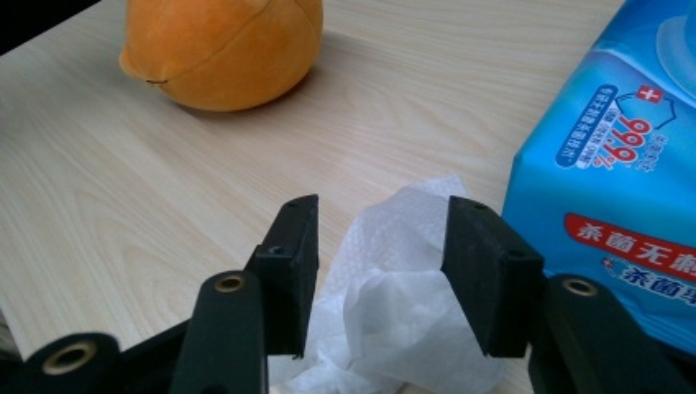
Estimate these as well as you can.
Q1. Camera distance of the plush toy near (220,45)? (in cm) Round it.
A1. 21

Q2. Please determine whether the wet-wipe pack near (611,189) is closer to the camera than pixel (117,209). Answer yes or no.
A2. Yes.

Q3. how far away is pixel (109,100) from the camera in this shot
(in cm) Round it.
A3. 33

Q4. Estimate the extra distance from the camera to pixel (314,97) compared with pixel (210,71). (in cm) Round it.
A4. 4

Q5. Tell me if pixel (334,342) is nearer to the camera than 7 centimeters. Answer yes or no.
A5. No.

